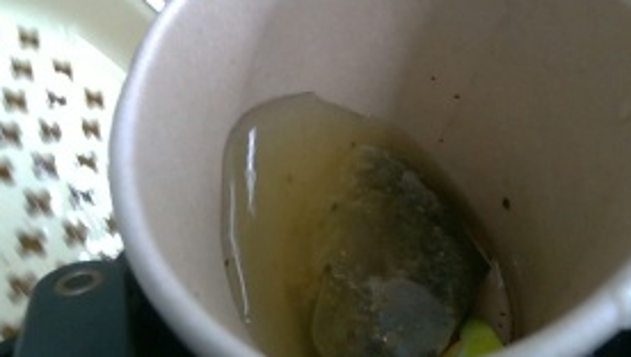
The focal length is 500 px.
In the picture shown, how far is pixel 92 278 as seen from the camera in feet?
0.235

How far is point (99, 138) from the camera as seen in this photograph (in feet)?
0.516

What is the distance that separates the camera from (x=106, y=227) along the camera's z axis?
14.8 cm

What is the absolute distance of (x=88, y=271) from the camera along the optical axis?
7.3cm

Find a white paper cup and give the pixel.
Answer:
[405,154]

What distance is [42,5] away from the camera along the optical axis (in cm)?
15.3
